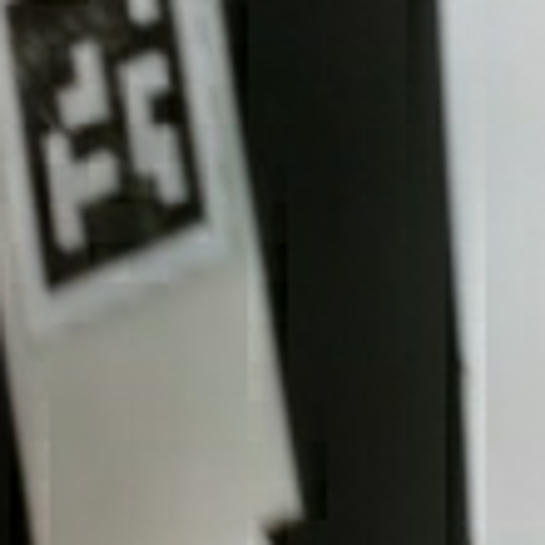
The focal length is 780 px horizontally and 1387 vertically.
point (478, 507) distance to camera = 4.9in
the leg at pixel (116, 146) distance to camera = 3.6in
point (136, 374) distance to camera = 3.7in
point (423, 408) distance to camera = 4.9in
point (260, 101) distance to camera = 4.8in
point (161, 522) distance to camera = 3.7in
